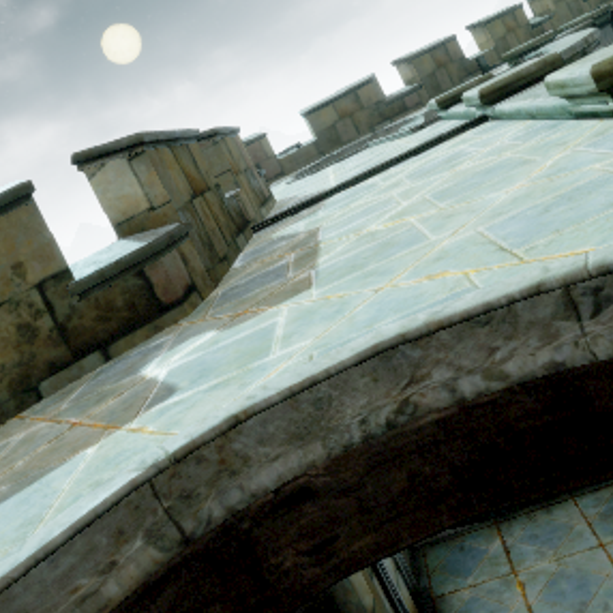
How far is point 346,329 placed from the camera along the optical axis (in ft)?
9.97

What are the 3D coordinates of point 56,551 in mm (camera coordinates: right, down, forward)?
(-787, 753, 2154)

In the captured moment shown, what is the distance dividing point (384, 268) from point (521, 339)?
140 cm

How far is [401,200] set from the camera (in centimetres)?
562

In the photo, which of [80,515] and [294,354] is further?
[294,354]

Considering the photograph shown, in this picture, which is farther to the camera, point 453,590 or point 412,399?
point 453,590

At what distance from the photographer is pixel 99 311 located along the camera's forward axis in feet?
16.0

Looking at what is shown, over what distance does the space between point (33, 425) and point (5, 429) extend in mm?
403

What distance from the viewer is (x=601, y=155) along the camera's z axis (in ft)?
12.8

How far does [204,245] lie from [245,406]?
3735 millimetres

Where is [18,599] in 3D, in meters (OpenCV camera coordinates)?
(-0.87, 0.86, 2.07)

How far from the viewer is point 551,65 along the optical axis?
25.0ft

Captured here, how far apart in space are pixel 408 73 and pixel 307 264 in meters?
16.4

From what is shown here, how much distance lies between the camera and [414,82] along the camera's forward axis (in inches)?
775

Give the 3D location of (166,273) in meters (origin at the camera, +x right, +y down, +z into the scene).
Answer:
(-1.08, -0.26, 5.08)

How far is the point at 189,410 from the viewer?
2955mm

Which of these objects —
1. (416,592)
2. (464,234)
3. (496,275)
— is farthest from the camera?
(416,592)

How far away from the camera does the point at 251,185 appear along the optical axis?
1011 centimetres

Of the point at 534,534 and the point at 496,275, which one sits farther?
the point at 534,534

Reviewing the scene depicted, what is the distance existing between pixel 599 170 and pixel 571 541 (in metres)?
6.01

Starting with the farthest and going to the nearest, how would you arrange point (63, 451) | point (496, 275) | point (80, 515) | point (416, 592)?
point (416, 592), point (63, 451), point (496, 275), point (80, 515)

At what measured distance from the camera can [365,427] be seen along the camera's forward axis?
8.00ft

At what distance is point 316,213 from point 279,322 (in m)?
4.05
